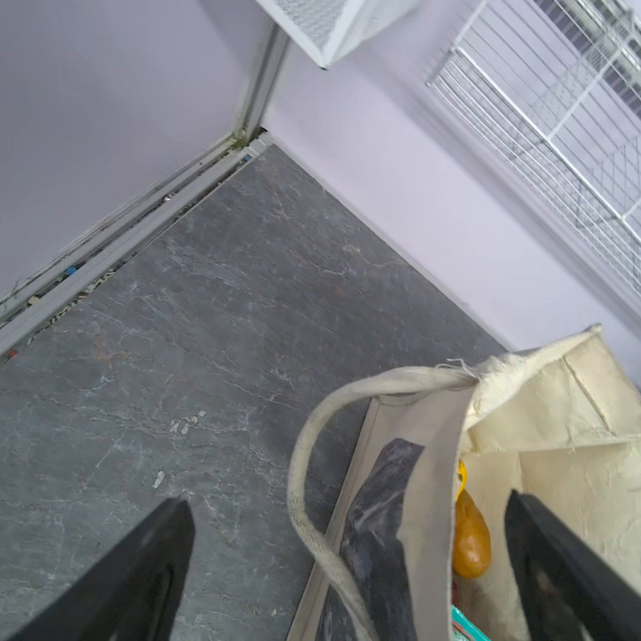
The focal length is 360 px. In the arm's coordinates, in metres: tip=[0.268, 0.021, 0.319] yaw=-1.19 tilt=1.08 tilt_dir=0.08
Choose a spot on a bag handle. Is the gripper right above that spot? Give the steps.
Bag handle: pixel (444, 379)
Where the gripper would land: (168, 540)
Gap right in the image ≈ 0.110 m
Gap up in the image ≈ 0.079 m
Image right, in the arm's axes = (cos(yaw), sin(yaw)) = (cos(-1.19), sin(-1.19)) = (0.372, -0.928)
Image up, in the arm's axes = (-sin(yaw), cos(yaw)) = (0.928, 0.372)
Move = gap right × image right + gap up × image up = 0.110 × (0.372, -0.928) + 0.079 × (0.928, 0.372) = (0.114, -0.073) m
Goal = tip + move = (0.268, 0.021) + (0.114, -0.073) = (0.382, -0.052) m
Distance to move = √(0.114² + (-0.073)²) = 0.135 m
Lined up (within 0.02 m)? 0.135 ≥ 0.02, so no
